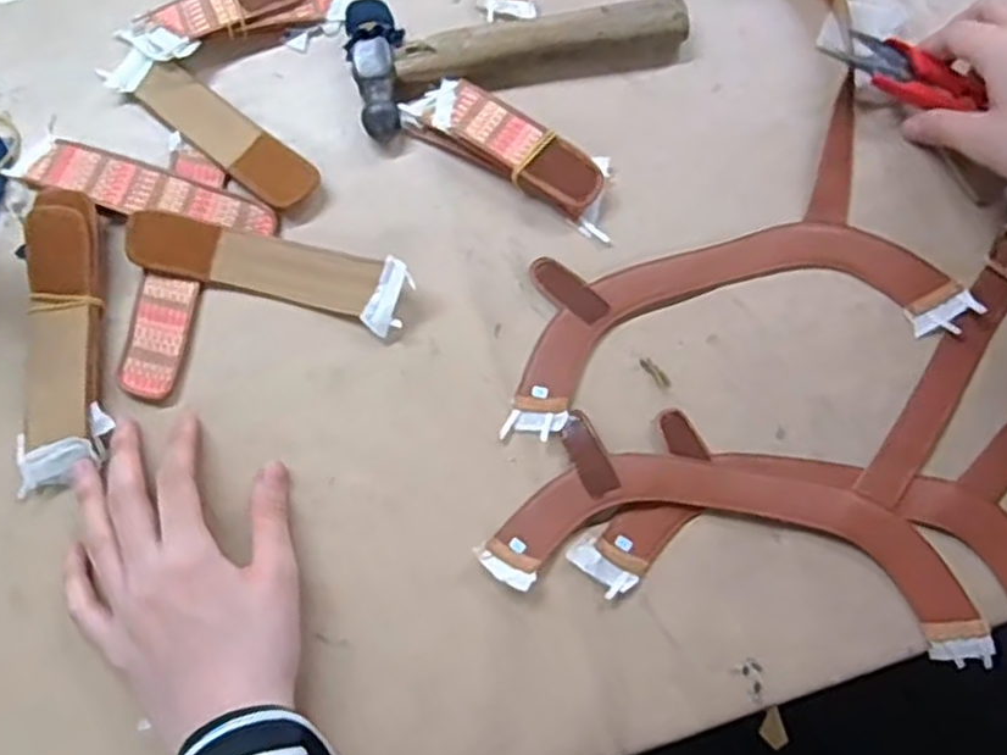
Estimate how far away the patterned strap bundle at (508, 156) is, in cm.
46.8
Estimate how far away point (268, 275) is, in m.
0.446
